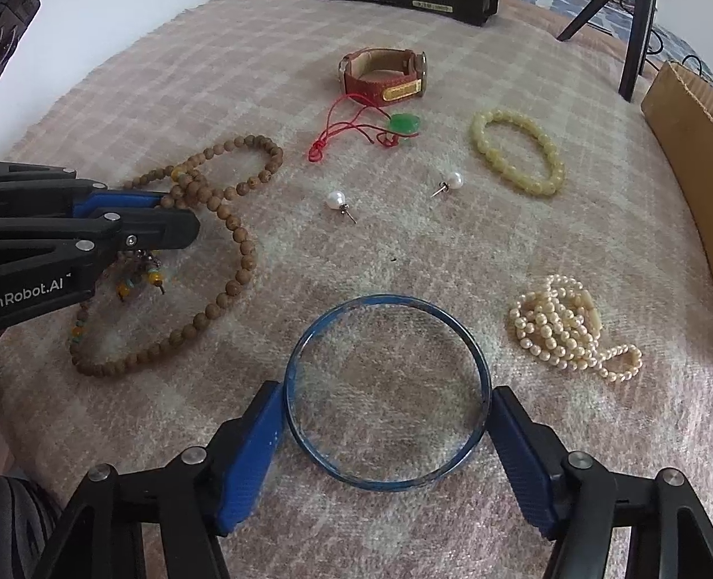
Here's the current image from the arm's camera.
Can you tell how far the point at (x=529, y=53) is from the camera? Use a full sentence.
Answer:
The estimated depth of the point at (x=529, y=53) from the camera is 24.5 centimetres.
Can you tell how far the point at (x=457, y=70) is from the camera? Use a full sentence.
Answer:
The estimated depth of the point at (x=457, y=70) from the camera is 21.8 centimetres.
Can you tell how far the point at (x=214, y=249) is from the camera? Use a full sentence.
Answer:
The estimated depth of the point at (x=214, y=249) from the camera is 15.1 centimetres.
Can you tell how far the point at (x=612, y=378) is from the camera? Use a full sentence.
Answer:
The estimated depth of the point at (x=612, y=378) from the camera is 11.0 centimetres.
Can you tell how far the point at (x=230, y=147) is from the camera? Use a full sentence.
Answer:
The estimated depth of the point at (x=230, y=147) from the camera is 18.0 centimetres.
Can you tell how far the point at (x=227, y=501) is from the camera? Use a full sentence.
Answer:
The estimated depth of the point at (x=227, y=501) from the camera is 6.2 centimetres.
